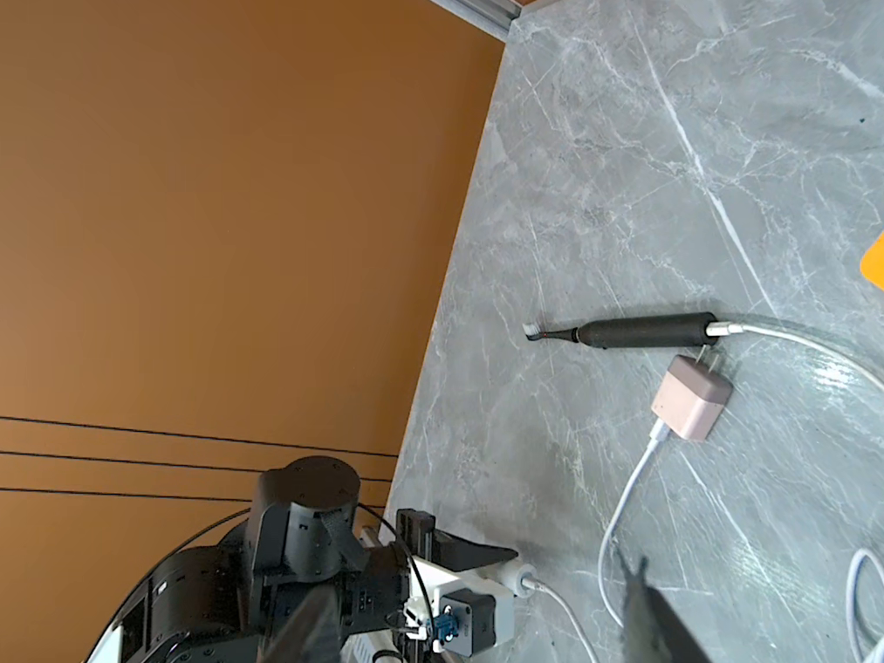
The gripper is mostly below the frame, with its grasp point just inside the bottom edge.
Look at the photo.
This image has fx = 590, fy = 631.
Report fingertip-to-plug at (690, 399) range.
14.1 inches
